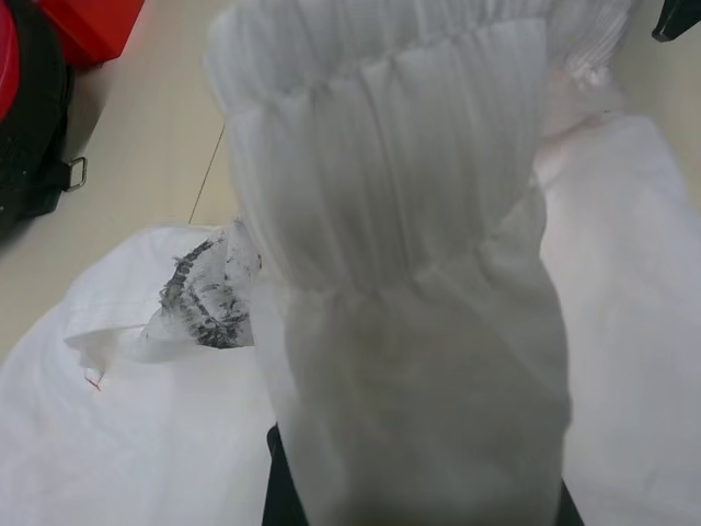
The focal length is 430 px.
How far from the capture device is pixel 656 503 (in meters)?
0.162

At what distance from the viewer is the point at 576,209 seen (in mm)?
214

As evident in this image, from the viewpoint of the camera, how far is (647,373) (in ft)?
0.586

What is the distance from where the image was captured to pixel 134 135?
0.379 metres

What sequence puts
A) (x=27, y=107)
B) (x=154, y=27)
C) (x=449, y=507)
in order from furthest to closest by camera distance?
(x=154, y=27) → (x=27, y=107) → (x=449, y=507)

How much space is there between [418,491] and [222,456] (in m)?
0.152

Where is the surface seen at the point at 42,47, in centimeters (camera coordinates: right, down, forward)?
(-24.6, -17.5, 34.0)

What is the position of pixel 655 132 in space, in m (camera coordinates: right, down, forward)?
(0.155, -0.068, 0.217)

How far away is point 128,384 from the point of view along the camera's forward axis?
25.2 cm

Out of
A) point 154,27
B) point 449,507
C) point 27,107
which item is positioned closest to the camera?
point 449,507

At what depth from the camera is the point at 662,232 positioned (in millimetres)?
196

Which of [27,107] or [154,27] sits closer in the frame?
[27,107]

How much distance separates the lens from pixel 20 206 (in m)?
0.346

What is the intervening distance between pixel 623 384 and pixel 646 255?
0.060 meters

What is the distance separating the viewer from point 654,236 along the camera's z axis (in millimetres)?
197

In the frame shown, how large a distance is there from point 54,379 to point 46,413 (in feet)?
0.067

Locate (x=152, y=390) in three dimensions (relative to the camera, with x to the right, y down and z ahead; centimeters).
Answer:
(-11.3, 7.1, 24.5)

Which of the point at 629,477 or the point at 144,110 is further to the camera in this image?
the point at 144,110

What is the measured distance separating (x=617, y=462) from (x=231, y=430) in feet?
0.576

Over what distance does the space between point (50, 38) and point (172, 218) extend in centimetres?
20.4

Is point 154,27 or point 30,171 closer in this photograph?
point 30,171

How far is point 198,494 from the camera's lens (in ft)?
0.706

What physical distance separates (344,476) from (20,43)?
15.67 inches
